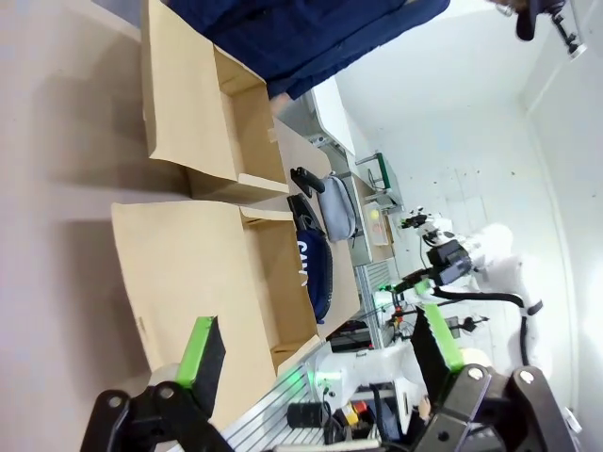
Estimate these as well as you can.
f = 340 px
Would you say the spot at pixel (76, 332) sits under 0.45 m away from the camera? Yes
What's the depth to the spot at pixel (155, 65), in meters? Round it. Roughly 0.31 m
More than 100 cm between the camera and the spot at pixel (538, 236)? Yes
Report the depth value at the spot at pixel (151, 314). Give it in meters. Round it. Roughly 0.28 m
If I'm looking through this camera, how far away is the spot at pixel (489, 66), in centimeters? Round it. Roughly 255 cm
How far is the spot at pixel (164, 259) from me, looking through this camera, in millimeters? Roughly 318 mm
